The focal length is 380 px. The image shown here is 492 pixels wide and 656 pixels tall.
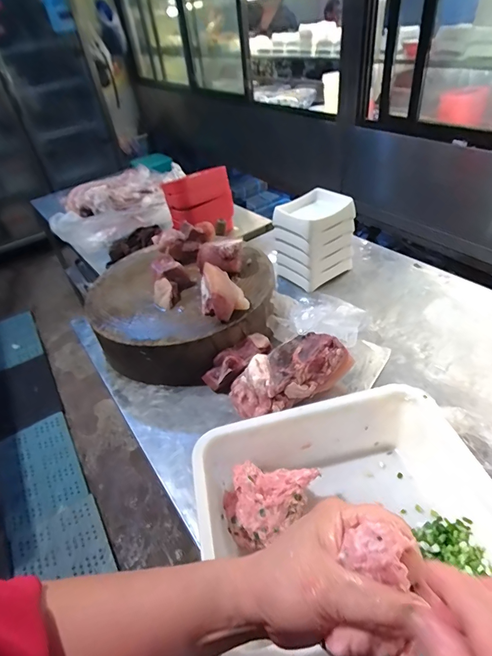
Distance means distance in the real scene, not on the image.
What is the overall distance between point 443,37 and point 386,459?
145.2 cm

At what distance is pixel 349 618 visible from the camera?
0.645 ft

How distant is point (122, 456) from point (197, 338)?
1024 millimetres

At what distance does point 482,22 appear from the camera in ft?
3.949

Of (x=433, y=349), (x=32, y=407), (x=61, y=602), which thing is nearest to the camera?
(x=61, y=602)

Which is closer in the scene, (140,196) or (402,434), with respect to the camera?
(402,434)

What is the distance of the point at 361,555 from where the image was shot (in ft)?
0.675

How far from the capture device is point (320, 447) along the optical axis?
1.829 feet

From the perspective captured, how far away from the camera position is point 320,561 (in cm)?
21.9

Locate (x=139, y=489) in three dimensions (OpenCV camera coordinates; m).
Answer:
(-0.388, 0.587, 1.368)

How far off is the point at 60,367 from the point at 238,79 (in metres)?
1.945

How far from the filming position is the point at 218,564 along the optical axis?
0.848 ft

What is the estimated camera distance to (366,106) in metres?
1.416

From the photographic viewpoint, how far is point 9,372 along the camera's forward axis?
6.464 feet

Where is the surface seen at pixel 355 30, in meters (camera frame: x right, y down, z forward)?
(0.366, -0.997, 1.259)

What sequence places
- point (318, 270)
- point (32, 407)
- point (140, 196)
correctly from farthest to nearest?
point (32, 407)
point (140, 196)
point (318, 270)

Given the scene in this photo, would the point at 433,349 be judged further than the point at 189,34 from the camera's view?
No

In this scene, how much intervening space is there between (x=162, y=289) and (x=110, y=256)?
48.2 cm

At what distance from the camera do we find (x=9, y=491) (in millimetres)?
1428

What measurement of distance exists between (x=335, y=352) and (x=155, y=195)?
3.164ft

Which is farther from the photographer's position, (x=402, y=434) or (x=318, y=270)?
(x=318, y=270)

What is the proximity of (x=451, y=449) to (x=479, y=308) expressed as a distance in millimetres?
440

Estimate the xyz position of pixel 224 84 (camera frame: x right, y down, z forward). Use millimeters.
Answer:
(-131, -1513, 2337)
